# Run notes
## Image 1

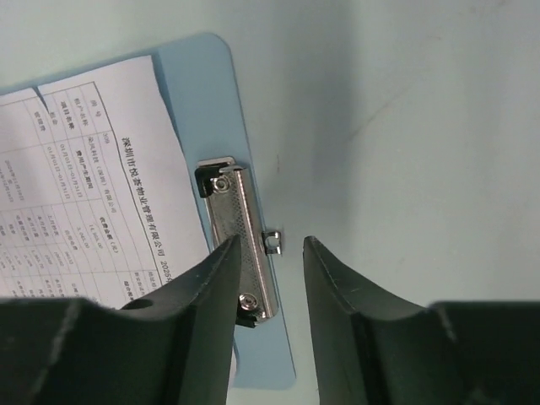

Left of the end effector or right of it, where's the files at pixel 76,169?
left
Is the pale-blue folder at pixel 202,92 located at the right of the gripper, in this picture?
No.
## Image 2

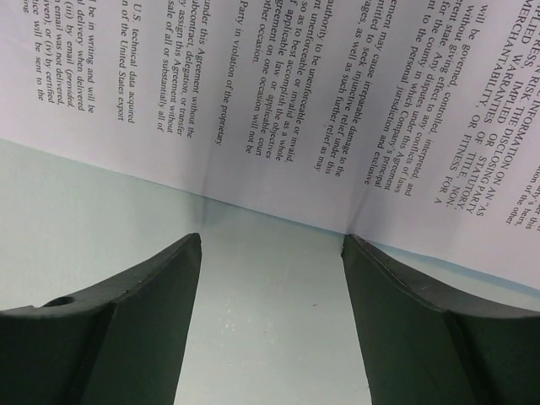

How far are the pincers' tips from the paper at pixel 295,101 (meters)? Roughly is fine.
0.06
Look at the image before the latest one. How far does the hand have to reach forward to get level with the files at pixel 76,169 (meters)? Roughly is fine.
0.07
